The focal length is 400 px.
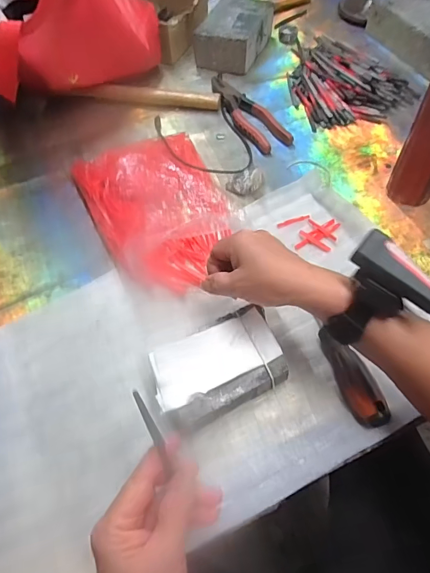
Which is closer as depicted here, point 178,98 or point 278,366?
point 278,366

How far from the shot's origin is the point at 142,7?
66.6 centimetres

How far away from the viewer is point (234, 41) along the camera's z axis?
667 mm

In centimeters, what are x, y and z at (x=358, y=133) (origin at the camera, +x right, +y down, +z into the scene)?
(22.1, -23.6, 61.6)

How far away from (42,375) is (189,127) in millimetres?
431

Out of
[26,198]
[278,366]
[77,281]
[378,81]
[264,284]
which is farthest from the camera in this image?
[378,81]

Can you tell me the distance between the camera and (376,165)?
0.584 m

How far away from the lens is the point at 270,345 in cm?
38.5

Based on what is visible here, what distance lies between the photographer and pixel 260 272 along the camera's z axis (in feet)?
1.117

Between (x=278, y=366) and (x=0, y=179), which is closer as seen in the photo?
(x=278, y=366)

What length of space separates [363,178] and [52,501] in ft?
1.758

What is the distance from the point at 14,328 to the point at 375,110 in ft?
2.002

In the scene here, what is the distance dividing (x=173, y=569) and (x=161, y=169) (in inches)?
17.06

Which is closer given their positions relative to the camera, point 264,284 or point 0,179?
point 264,284

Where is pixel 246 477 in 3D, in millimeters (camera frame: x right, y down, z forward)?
(28, 171, 360)

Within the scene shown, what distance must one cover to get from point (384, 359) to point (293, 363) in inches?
4.48

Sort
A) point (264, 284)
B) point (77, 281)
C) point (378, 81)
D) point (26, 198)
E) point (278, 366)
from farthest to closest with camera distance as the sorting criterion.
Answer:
point (378, 81) > point (26, 198) > point (77, 281) > point (278, 366) > point (264, 284)

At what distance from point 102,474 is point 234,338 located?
176 millimetres

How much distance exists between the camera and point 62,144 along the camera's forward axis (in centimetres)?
63.9

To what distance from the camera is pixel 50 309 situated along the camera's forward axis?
472mm

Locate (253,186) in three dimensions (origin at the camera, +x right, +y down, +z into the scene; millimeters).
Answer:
(53, -138, 550)

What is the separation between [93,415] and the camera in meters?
0.404

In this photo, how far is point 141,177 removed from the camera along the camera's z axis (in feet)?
1.707
